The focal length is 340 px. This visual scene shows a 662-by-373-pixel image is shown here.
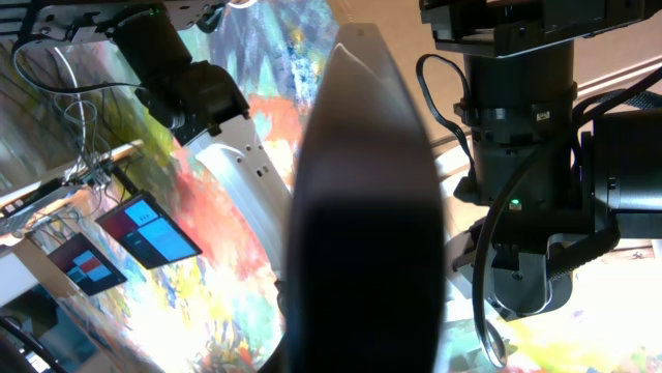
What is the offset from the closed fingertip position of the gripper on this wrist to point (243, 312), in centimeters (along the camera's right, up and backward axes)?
(-45.7, -61.5, -164.5)

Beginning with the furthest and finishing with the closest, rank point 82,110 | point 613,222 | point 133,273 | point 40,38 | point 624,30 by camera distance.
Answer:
point 133,273 > point 82,110 > point 624,30 > point 40,38 > point 613,222

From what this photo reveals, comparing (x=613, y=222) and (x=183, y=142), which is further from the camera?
(x=183, y=142)

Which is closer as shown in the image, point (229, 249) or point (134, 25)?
point (134, 25)

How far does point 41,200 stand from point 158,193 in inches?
17.70

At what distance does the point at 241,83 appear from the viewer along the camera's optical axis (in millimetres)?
1055

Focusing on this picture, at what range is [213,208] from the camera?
1.470 m

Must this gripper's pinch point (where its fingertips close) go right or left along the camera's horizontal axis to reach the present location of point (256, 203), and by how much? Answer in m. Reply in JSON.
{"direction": "left", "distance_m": 0.083}

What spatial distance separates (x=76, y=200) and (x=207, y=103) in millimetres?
1998

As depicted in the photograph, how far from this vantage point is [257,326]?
1.746 meters

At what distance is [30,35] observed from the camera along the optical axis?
302 millimetres

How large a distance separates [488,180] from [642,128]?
8.1 centimetres

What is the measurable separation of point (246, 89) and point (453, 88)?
0.626 metres

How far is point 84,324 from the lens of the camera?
3.044 m

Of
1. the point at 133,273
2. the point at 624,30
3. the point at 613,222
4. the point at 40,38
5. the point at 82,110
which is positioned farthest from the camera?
the point at 133,273

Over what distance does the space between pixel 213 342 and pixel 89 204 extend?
3.501 ft

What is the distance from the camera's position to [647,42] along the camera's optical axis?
23.24 inches

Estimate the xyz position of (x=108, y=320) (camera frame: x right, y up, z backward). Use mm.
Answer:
(-1836, -1093, -2730)

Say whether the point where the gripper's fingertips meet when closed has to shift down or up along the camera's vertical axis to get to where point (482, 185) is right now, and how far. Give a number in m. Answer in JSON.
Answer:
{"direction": "up", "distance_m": 0.035}

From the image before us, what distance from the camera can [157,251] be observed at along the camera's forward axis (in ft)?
5.212

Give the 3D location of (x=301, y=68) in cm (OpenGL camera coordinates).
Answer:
(-8.5, 33.1, -94.0)

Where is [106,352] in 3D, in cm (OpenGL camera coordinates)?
(-213.3, -156.1, -314.2)

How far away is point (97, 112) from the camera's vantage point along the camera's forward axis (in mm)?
1541

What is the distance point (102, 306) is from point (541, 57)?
325.7 cm

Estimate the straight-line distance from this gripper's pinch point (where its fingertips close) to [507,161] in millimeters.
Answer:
164

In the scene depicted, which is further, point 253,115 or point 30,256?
point 30,256

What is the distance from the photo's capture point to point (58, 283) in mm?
2835
